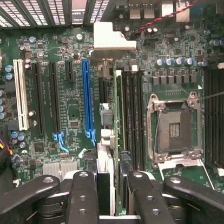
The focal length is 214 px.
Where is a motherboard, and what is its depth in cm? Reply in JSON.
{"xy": [67, 111], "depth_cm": 27.3}
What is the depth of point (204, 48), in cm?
28.5
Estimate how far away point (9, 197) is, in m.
0.088
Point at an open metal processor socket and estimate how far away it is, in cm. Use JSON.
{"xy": [176, 129], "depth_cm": 28.9}
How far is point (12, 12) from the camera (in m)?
0.197
